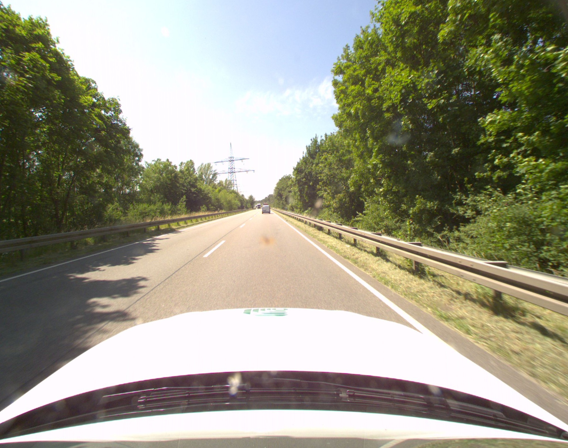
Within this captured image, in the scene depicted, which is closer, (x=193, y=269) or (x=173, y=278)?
(x=173, y=278)

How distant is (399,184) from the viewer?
40.2 ft

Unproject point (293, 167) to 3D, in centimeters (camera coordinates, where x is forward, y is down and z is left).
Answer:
(4031, -833, -123)

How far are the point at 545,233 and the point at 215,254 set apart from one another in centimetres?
824

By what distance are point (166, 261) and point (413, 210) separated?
29.4ft

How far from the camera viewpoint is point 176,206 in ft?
143

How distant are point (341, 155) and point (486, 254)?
17705mm

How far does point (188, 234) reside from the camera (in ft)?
48.7

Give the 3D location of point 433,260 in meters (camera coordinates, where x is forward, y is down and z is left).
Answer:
(4.82, 0.59, -2.45)

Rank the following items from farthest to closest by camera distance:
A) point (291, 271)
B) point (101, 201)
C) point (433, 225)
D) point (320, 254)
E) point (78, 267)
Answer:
point (101, 201), point (433, 225), point (320, 254), point (78, 267), point (291, 271)

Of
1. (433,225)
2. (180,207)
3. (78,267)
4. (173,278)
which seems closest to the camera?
(173,278)

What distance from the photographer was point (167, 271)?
6.37m

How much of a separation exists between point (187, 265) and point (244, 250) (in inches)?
110

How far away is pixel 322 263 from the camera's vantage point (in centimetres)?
731

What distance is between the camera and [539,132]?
694cm

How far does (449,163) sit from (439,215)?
1965 millimetres

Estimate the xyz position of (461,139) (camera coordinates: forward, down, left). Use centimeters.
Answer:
(1093, -322, -672)

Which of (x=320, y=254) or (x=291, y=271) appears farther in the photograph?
(x=320, y=254)

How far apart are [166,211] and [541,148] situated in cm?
3035

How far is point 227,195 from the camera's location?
7334 centimetres

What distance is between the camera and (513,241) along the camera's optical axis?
7.11m

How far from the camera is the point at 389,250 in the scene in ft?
21.0

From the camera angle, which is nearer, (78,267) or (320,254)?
(78,267)
